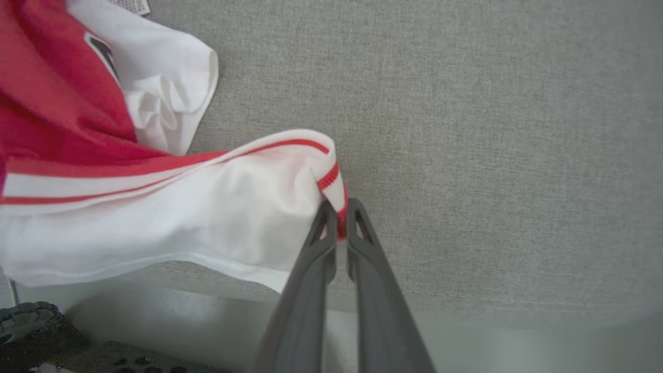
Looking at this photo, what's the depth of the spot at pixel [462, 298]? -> 14.0 centimetres
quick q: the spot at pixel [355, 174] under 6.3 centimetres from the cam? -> no
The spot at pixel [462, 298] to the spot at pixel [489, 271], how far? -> 2.1 centimetres
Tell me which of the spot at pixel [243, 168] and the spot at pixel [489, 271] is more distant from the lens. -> the spot at pixel [489, 271]
